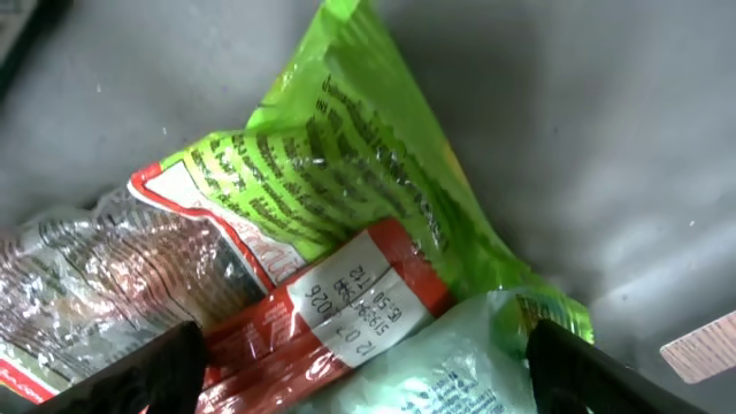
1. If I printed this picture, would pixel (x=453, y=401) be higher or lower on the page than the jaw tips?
lower
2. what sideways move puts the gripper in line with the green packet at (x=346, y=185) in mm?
left: 4 millimetres
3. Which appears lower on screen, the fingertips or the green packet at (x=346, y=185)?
the fingertips
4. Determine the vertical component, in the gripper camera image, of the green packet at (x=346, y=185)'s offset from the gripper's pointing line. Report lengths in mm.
up: 43 millimetres
